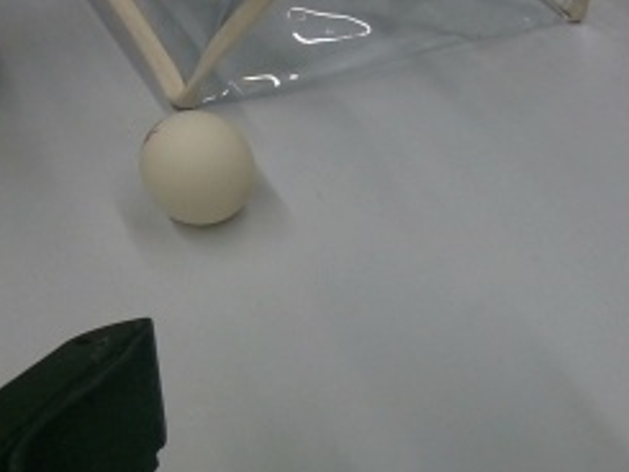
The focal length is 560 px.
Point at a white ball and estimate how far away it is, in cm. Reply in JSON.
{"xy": [198, 168], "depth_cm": 18.6}
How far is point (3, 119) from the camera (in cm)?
23.0
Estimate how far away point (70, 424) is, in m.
0.06
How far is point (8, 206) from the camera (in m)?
0.20
